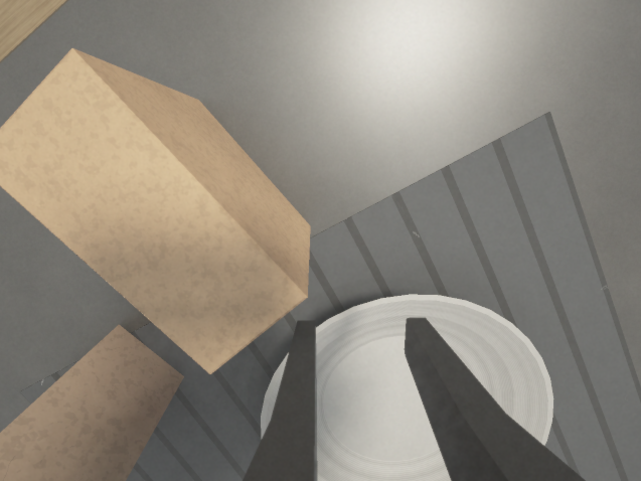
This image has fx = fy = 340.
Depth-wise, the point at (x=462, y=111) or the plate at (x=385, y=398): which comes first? point at (x=462, y=111)
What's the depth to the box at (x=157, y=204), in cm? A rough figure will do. 9
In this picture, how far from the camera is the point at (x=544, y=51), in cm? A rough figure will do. 16
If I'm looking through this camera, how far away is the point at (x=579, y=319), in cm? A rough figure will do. 20
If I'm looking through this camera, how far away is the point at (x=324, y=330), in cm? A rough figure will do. 17
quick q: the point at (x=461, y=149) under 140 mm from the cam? no
